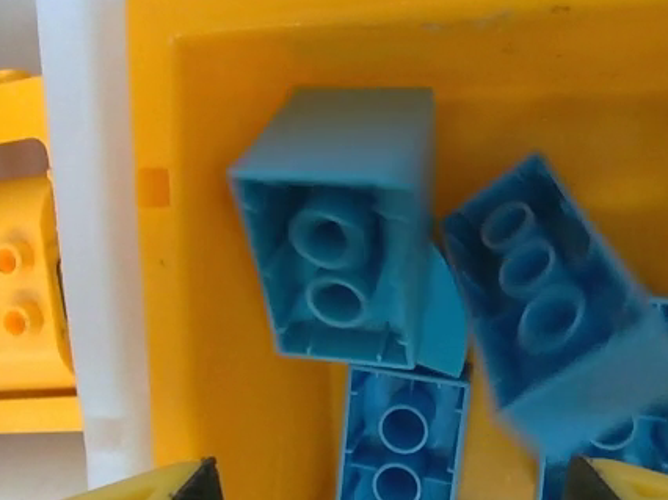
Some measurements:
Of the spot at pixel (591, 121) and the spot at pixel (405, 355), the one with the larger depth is the spot at pixel (591, 121).
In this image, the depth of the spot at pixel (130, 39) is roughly 11 cm.
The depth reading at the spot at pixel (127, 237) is 12 cm.
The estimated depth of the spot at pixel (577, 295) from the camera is 12 cm.
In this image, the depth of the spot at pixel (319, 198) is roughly 11 cm.
